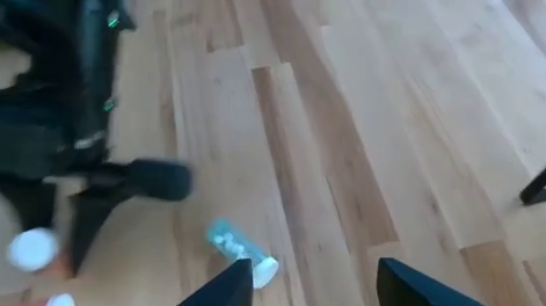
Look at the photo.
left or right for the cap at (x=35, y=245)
left
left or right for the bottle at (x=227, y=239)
left
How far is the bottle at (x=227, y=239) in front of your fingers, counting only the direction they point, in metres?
0.191 metres
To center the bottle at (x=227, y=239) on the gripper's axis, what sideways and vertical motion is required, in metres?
left 0.060 metres, then down 0.079 metres
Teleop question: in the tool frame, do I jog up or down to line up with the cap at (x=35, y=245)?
down
